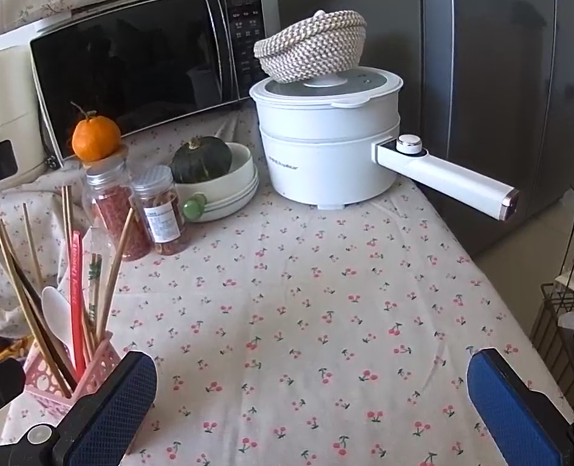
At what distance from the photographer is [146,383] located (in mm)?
104

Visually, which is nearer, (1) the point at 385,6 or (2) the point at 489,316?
(2) the point at 489,316

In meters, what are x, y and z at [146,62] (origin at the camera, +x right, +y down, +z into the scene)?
(-0.260, -0.311, 0.601)

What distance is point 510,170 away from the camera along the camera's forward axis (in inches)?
29.56

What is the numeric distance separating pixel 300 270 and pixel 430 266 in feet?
0.539

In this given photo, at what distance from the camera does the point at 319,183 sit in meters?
0.542

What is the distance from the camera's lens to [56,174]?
0.640 metres

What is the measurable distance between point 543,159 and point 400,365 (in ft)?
2.690

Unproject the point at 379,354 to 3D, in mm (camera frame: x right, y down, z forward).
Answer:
(91, 120, 348)

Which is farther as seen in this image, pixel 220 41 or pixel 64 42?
pixel 220 41

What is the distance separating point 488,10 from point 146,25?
0.603 meters

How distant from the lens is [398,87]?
1.614 ft

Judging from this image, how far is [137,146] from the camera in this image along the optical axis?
0.694m

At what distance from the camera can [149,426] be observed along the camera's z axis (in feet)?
1.005

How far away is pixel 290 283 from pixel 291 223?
12.9 cm

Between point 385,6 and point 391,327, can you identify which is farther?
point 385,6

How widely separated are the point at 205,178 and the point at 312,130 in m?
0.180

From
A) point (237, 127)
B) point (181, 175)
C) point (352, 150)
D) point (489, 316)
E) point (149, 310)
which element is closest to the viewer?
point (489, 316)

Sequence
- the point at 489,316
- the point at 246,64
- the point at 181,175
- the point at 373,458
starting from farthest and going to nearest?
1. the point at 246,64
2. the point at 181,175
3. the point at 489,316
4. the point at 373,458

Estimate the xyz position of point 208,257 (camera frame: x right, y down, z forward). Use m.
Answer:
(-0.110, 0.034, 0.515)

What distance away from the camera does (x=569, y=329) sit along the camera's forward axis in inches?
16.00

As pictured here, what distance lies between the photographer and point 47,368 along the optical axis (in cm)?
27.3

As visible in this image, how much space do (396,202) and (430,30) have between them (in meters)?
0.305
